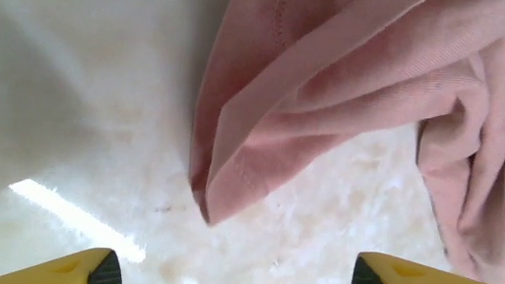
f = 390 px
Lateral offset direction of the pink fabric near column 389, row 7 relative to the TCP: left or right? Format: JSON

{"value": "right"}

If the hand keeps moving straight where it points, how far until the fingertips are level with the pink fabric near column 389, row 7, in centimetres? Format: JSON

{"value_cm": 3.8}

